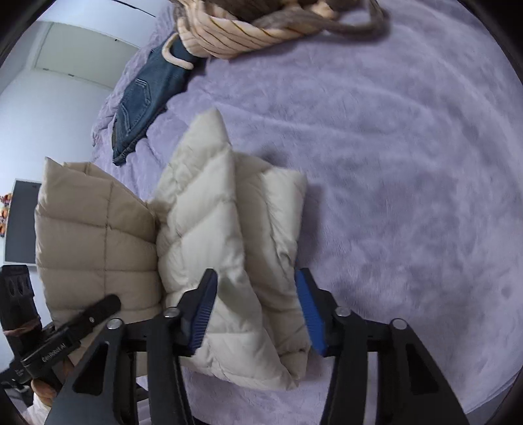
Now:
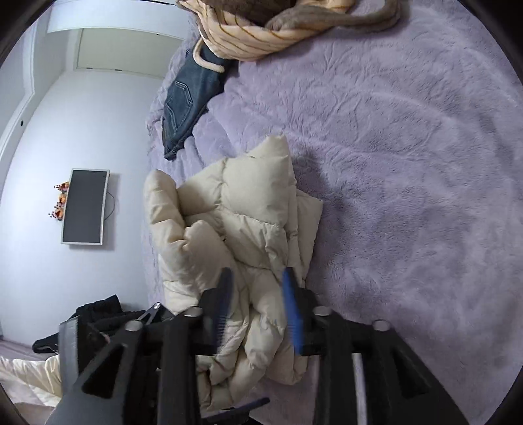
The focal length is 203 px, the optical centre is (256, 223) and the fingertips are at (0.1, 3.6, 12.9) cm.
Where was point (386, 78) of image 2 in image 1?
[370, 76]
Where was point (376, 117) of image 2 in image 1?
[363, 105]
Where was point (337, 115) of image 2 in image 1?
[325, 103]
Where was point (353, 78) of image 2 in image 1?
[339, 75]
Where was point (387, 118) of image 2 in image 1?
[373, 106]
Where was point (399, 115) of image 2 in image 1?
[383, 105]
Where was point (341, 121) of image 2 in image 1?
[329, 108]
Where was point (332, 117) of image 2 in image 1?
[320, 105]
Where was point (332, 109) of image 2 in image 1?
[320, 98]
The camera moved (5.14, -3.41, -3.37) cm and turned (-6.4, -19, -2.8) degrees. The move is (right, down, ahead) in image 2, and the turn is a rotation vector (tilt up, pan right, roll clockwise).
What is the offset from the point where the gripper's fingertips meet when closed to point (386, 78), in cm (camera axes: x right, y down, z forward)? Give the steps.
Match in image 1: (370, 76)
Lens distortion: too large to triangulate
Depth by eye: about 11.1 cm
Right of the camera: about 11.0 cm
Down from the camera: about -12.3 cm
From the fingertips = (right, down, depth) - fingertips = (11.0, -12.3, 11.1) - (0.1, 3.6, 12.9) = (10.9, -15.9, -1.8) cm
Between the fingers? no
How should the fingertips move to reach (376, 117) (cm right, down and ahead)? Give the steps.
Match in image 1: (363, 105)
Lens distortion: too large to triangulate
Depth by eye: about 12.9 cm
Right of the camera: about 9.9 cm
Down from the camera: about -8.8 cm
From the fingertips = (right, down, depth) - fingertips = (9.9, -8.8, 12.9) - (0.1, 3.6, 12.9) = (9.8, -12.4, 0.0) cm
Between the fingers? no
